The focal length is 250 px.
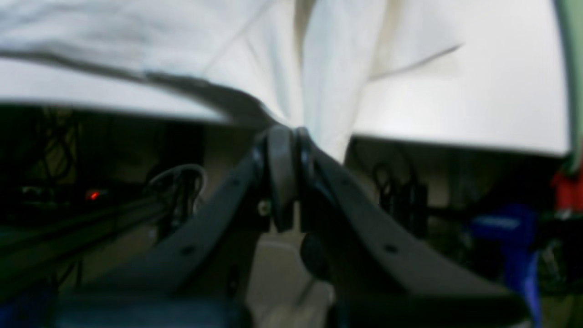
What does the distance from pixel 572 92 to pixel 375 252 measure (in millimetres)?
217

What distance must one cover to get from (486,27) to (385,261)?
0.602 ft

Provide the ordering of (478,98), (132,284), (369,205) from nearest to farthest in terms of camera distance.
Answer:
(132,284), (369,205), (478,98)

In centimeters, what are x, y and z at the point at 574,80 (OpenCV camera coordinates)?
(19.4, -5.8, 16.7)

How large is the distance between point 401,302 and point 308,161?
6.2cm

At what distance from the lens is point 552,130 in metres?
0.166

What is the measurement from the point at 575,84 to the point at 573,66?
0.041 feet

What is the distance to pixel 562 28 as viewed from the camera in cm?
16.5

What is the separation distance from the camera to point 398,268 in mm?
52

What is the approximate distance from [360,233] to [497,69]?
170 mm

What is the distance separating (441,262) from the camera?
5.5 cm

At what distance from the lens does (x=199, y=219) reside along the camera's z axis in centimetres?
6.8

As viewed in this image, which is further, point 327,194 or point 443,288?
point 327,194

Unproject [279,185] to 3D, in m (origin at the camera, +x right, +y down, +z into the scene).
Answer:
(-0.005, 0.008, 0.094)

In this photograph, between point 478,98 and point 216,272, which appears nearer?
point 216,272

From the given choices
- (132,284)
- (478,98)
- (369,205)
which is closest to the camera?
(132,284)

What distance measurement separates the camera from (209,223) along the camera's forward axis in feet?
0.218

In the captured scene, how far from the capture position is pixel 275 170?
9.4 cm

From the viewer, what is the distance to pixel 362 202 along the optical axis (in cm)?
7.4

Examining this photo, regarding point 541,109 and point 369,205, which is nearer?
point 369,205

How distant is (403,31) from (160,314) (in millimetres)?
181

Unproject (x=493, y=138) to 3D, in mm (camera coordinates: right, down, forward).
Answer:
(131, -17, 161)

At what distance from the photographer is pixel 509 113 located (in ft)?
0.529
